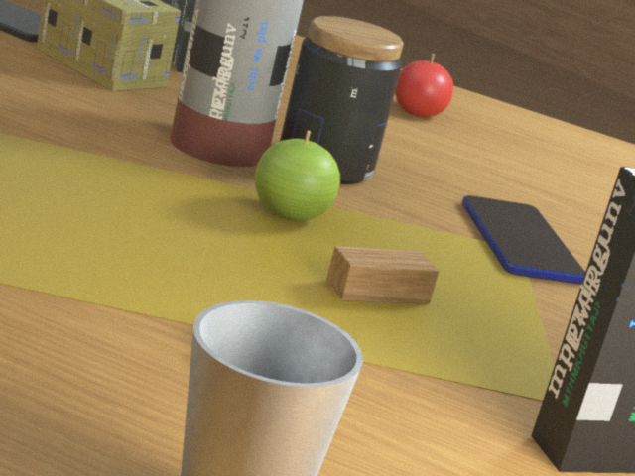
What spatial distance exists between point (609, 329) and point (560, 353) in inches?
2.04

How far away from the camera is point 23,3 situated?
57.81 inches

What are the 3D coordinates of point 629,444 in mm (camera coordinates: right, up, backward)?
(186, -124, -799)

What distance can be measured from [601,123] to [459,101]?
2.916 metres

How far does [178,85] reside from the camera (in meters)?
1.320

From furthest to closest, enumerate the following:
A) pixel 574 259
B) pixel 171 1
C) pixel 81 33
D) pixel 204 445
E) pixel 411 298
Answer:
pixel 171 1 > pixel 81 33 > pixel 574 259 > pixel 411 298 > pixel 204 445

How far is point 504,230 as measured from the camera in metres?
1.124

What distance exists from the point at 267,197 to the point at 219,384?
45.1 cm

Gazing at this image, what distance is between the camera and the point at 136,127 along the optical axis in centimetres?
118.2

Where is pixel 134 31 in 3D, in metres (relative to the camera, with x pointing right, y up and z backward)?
(-0.170, 0.192, -1.244)

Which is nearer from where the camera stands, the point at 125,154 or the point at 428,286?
the point at 428,286

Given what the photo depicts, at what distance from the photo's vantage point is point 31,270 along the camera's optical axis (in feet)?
2.882

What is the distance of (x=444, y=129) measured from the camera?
138.8 cm

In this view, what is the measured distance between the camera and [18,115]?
3.747ft

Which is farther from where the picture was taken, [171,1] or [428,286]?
[171,1]

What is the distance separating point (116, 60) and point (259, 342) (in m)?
0.643

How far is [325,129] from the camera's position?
3.732ft
